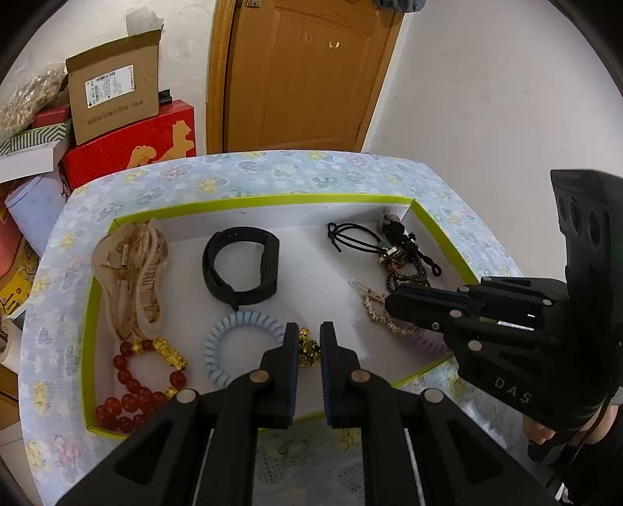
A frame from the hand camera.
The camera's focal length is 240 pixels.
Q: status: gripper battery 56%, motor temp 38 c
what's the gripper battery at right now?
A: the gripper battery is at 56%.
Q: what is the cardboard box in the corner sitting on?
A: a red box
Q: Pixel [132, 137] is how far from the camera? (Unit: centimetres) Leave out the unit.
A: 42.3
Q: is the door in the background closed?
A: yes, it looks closed
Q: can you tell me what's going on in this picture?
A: a black gripper is reaching over a white tray with a green rim that holds bracelets and other accessories, on a table with a floral cloth, with boxes and a wooden door behind it.
